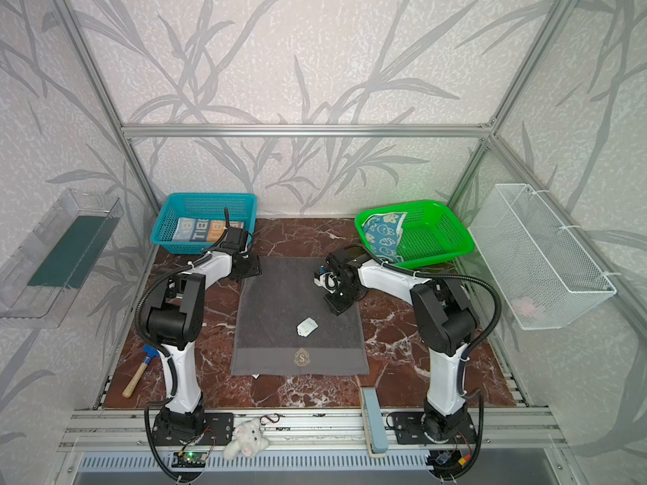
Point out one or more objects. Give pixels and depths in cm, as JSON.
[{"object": "white wire mesh basket", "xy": [545, 274], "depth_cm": 64.5}, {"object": "pink item in wire basket", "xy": [525, 306], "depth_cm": 73.8}, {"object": "grey blue sponge block", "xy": [377, 433], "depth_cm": 69.8}, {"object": "white plush toy", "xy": [248, 437], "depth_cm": 70.7}]
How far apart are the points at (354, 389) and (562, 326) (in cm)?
53.0
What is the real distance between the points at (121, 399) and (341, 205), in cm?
98.5
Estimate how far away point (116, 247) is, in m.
0.980
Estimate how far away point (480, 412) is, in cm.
75.0
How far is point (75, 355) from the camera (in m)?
0.794
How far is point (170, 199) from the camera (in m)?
1.175
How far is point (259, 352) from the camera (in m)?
0.874
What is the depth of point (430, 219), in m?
1.187
